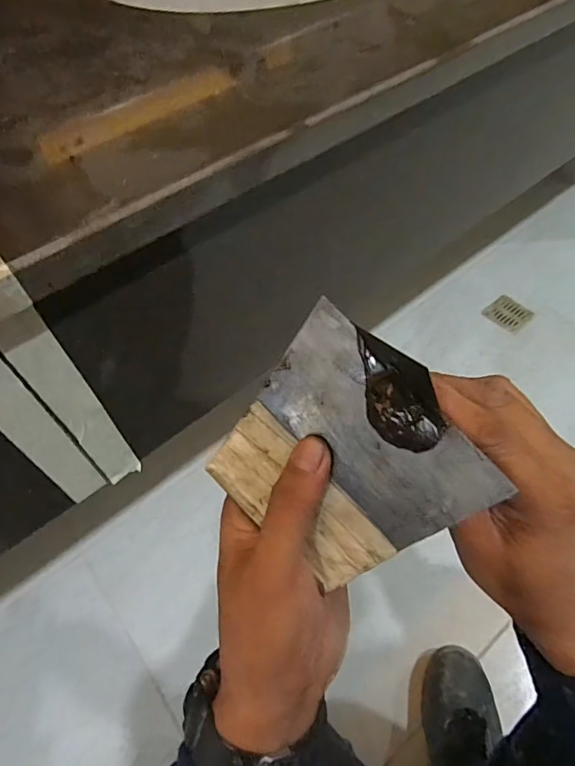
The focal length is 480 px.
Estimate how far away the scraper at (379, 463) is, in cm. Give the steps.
Edges: (314, 307), (510, 499)
Physical size ≈ 12.1 cm
Apparent size = √((510 − 314)² + (499 − 307)²) = 274 px
Distance from the camera = focal length × physical size / apparent size = 480 × 12.1 / 274 = 21.2 cm
